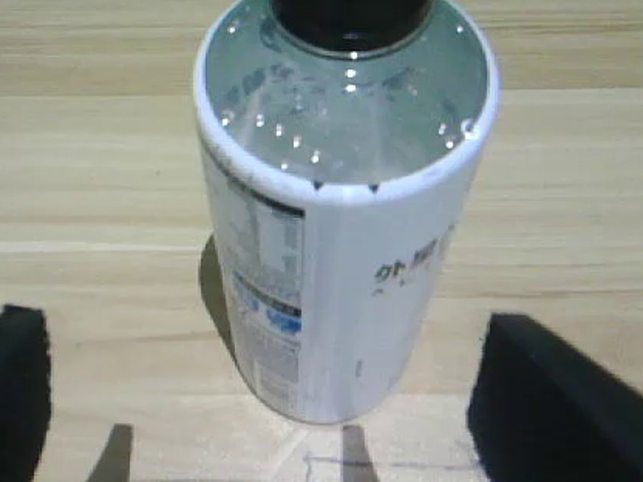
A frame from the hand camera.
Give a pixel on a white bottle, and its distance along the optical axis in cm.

(343, 187), 14 cm

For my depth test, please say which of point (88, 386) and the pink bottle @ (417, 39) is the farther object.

can't see any pink bottle

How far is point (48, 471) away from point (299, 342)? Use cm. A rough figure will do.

12 cm

